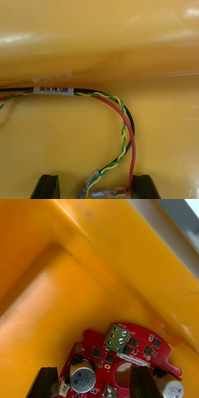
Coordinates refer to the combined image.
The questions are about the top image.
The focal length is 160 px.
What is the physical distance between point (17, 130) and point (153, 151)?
0.085 metres

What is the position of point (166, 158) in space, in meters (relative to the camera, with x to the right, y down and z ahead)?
(0.041, 0.035, 0.099)

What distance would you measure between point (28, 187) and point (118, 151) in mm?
63

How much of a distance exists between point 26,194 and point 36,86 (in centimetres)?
7.1

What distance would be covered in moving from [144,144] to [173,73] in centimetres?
4.6

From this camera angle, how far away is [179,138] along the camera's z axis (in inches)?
3.84

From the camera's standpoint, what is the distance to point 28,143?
10.1 centimetres

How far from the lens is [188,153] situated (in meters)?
0.098

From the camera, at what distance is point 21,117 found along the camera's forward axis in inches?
3.94

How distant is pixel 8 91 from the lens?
9.8 centimetres

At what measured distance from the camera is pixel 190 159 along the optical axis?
0.323ft

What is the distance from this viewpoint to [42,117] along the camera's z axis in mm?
100

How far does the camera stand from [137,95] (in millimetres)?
97

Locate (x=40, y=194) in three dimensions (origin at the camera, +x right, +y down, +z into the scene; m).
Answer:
(-0.031, 0.049, 0.083)
